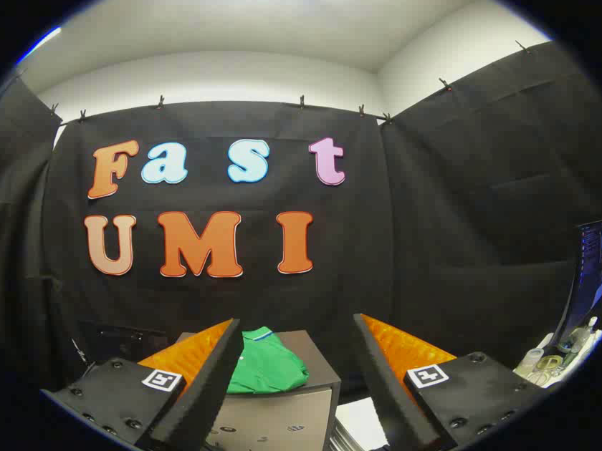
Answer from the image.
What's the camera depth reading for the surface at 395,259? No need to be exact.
1.3 metres

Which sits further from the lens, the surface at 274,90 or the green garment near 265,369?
The surface at 274,90

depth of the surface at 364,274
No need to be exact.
1.2 metres

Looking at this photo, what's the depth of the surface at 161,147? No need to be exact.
1.0 metres

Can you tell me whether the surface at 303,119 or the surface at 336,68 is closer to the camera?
The surface at 303,119

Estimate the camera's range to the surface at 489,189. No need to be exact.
0.8 metres

